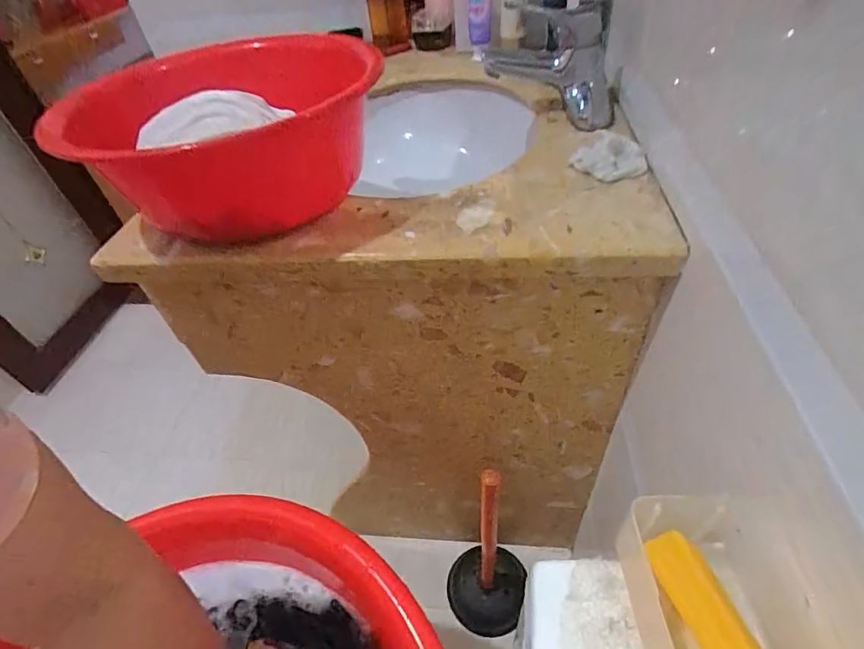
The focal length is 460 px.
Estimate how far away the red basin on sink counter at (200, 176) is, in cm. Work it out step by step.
Edge pixels: (35, 128), (378, 79)
True size ≈ 38.1 cm
Size in the image = sqrt((378 - 35)^2 + (128 - 79)^2) = 346 px
Depth = focal length * true size / size in the image = 460 * 38.1 / 346 = 50.7 cm
